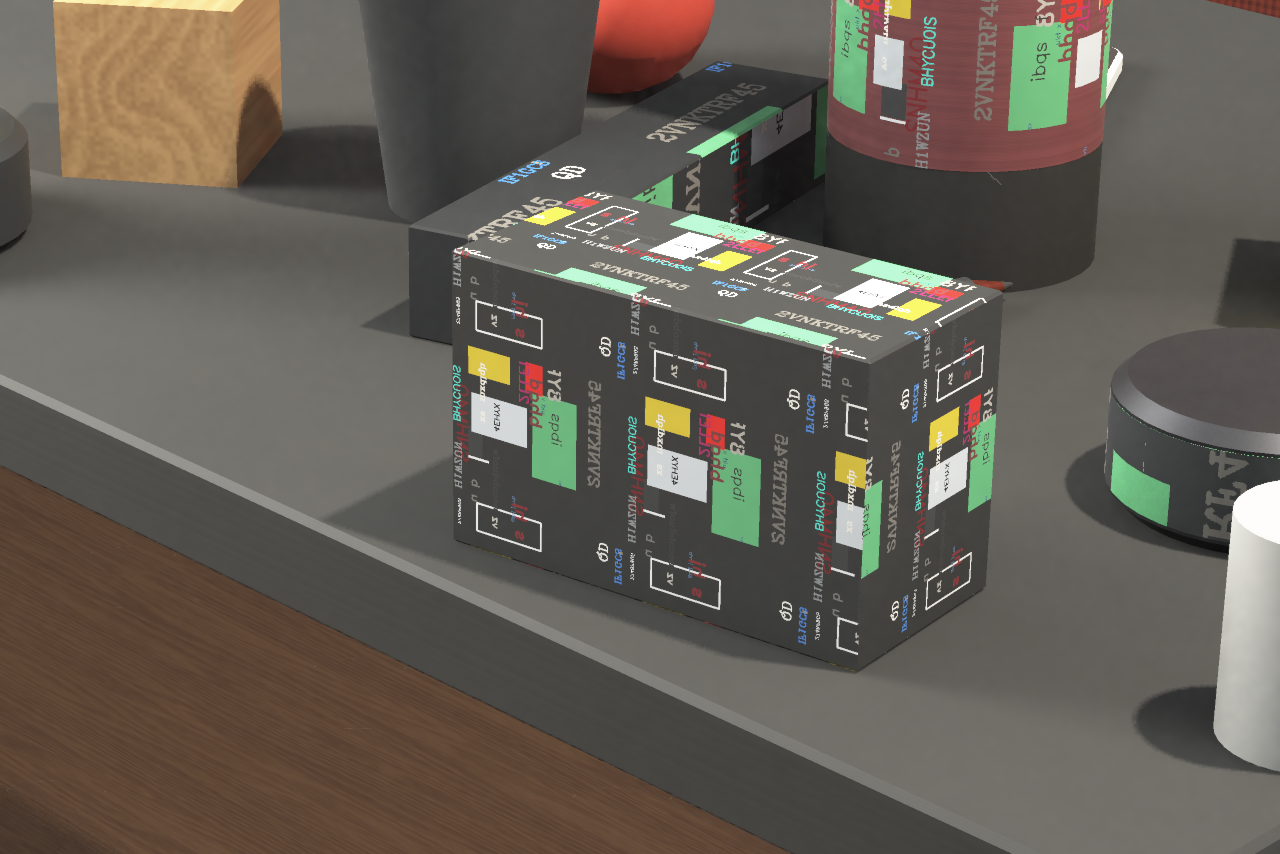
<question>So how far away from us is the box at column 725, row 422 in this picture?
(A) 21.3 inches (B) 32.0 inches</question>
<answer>B</answer>
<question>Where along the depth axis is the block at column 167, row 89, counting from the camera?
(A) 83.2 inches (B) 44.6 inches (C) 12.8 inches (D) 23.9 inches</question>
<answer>B</answer>
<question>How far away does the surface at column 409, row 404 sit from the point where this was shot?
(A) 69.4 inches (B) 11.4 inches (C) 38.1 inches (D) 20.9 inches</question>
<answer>C</answer>
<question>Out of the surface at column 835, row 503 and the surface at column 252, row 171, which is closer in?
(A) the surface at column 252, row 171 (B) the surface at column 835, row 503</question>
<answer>B</answer>
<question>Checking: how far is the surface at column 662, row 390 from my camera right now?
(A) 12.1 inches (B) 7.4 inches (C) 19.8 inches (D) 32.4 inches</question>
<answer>D</answer>
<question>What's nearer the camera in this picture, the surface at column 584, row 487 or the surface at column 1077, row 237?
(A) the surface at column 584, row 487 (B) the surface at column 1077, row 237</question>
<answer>A</answer>
